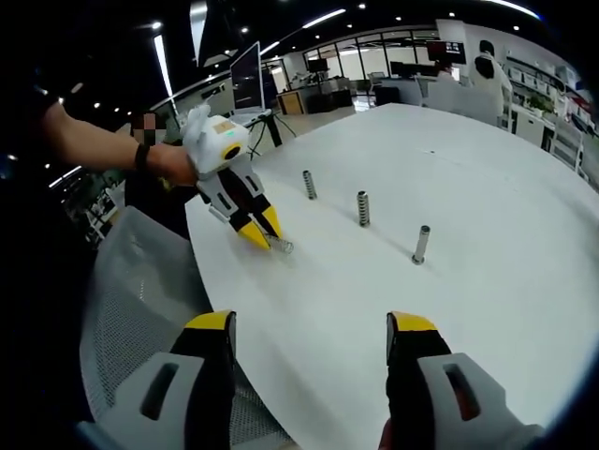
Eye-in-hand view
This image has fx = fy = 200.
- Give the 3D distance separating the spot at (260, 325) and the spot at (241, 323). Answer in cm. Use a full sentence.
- The segment joining the spot at (260, 325) and the spot at (241, 323) has a length of 3.0 cm.
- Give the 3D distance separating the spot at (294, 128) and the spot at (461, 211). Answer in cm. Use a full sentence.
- The segment joining the spot at (294, 128) and the spot at (461, 211) has a length of 390.1 cm.
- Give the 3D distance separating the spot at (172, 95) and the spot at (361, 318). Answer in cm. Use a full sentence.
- The segment joining the spot at (172, 95) and the spot at (361, 318) has a length of 650.7 cm.
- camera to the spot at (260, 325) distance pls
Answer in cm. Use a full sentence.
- The spot at (260, 325) has a depth from the camera of 22.0 cm.
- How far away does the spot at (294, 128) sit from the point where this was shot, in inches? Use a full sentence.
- The camera is separated from the spot at (294, 128) by 141.3 in.
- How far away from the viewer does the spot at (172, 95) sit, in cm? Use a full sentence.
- The spot at (172, 95) appears at a camera distance of 365.3 cm.
